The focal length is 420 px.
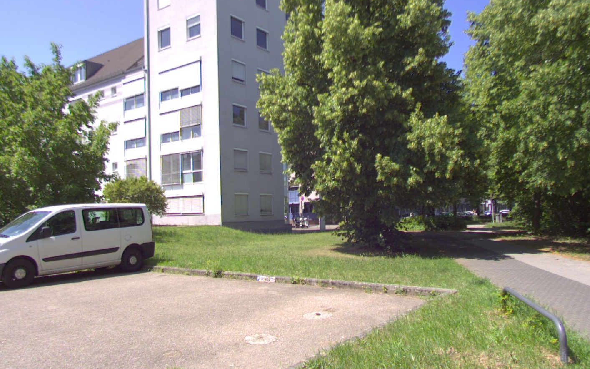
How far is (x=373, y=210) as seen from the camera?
15226mm

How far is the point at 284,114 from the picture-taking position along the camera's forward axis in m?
13.7

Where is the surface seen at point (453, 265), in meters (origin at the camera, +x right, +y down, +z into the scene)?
(3.93, 1.96, 10.48)

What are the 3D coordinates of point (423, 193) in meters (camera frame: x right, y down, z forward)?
(4.17, 0.30, 13.75)

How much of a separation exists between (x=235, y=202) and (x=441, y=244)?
1528 cm

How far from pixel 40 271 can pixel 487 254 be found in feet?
41.2

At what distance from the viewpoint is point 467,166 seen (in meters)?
13.3

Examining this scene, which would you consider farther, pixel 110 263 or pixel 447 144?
pixel 447 144

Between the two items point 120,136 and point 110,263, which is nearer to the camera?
point 110,263

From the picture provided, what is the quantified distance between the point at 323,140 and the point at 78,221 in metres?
8.19

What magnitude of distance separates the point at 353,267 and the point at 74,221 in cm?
704

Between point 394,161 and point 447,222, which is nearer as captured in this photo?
point 394,161

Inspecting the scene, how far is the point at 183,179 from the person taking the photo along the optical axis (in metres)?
29.6

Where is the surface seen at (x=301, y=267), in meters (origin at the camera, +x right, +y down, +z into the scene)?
(0.16, 1.98, 10.17)

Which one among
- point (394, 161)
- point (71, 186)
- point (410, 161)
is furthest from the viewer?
point (71, 186)

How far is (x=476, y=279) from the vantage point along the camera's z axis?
7.99 metres

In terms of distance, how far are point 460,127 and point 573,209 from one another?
13.1 meters

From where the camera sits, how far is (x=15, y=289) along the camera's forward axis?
8533 mm

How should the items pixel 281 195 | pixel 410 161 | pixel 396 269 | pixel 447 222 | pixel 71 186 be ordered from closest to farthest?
pixel 396 269 < pixel 410 161 < pixel 71 186 < pixel 447 222 < pixel 281 195

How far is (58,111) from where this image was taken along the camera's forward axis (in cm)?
1818

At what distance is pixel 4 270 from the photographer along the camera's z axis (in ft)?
28.9

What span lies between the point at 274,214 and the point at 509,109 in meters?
20.2

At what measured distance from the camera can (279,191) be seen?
106 ft
